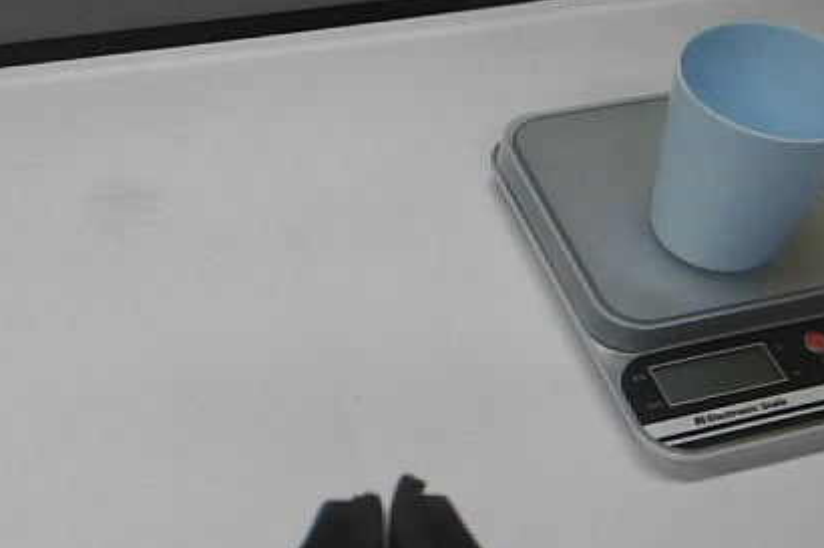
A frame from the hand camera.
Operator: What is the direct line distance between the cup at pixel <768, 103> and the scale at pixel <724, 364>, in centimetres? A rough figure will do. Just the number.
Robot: 11
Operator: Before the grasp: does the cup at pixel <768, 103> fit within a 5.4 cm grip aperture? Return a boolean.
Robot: false
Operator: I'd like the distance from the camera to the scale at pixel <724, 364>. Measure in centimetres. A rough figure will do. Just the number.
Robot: 42
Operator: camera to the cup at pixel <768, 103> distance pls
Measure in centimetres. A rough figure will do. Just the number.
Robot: 42
